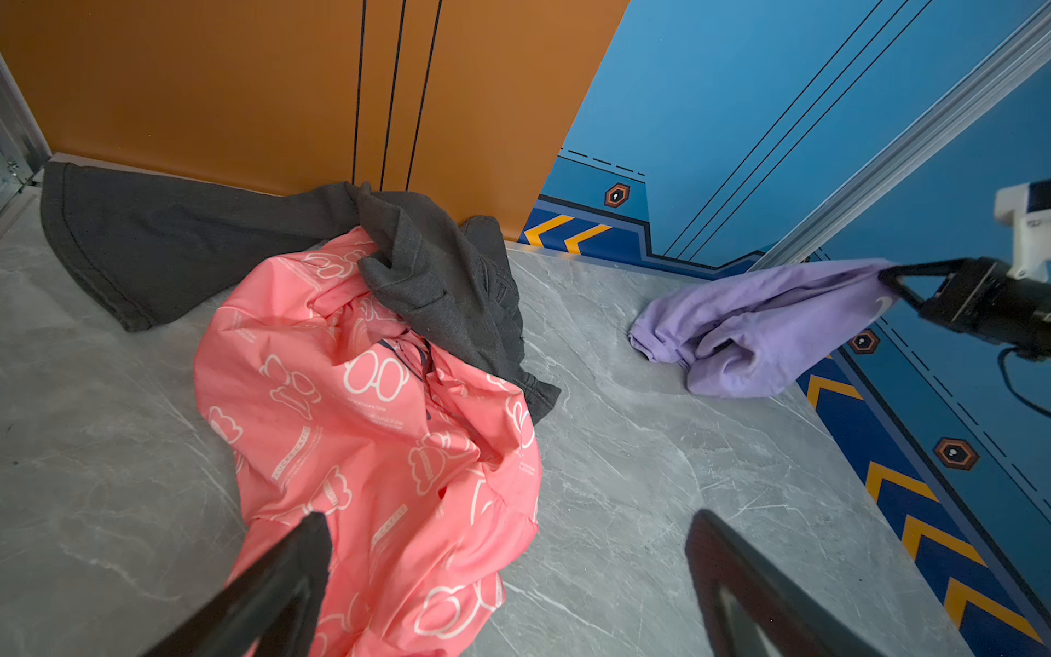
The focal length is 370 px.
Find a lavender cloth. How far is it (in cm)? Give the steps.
Location: (750, 327)
Edges: (755, 271), (778, 393)
Size in the image = sqrt((778 - 755)**2 + (393 - 271)**2) = 124 px
Actual size ~ 17.6 cm
Distance = focal length * actual size / size in the image = 370 * 17.6 / 124 = 52.5 cm
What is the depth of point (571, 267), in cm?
64.7
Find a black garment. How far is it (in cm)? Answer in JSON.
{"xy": [155, 240], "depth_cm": 37.8}
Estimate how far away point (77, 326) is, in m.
0.32
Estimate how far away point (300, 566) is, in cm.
7.8
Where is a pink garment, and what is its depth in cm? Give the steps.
Location: (439, 441)
Edges: (213, 319), (497, 608)
Size in the image = sqrt((497 - 213)**2 + (608 - 319)**2) = 405 px
Actual size ~ 24.0 cm
Distance = focal length * actual size / size in the image = 370 * 24.0 / 405 = 21.9 cm
